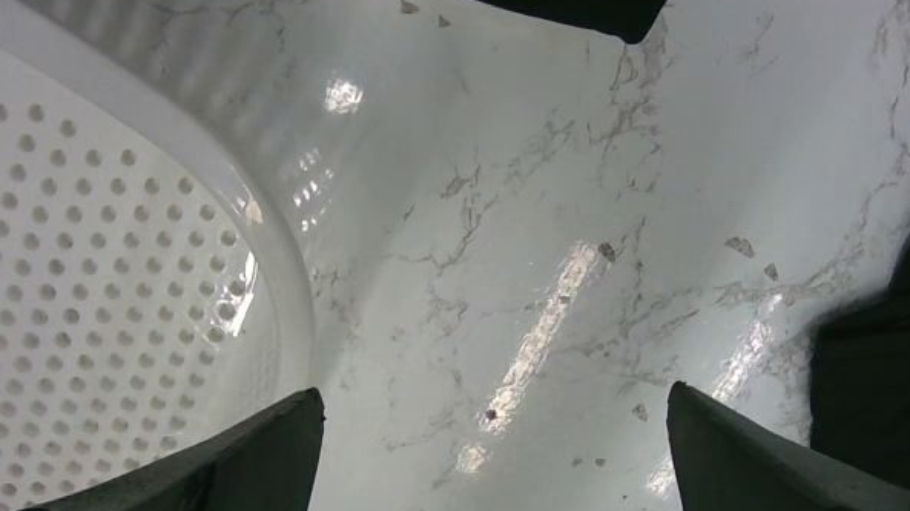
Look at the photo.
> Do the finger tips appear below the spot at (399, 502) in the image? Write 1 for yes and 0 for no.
0.
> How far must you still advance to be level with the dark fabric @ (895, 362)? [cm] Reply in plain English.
For the fingertips to be even with the dark fabric @ (895, 362), the arm must advance 8cm.
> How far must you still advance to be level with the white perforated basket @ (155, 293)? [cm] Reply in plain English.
For the fingertips to be even with the white perforated basket @ (155, 293), the arm must advance 8cm.
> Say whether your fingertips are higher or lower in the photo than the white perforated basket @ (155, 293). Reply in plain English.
In the photo, the fingertips appear lower than the white perforated basket @ (155, 293).
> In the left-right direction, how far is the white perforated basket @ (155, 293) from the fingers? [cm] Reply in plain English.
The arm's lateral step to align the jaws with the white perforated basket @ (155, 293) is 14cm to the left.
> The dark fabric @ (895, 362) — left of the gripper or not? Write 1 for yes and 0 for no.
0
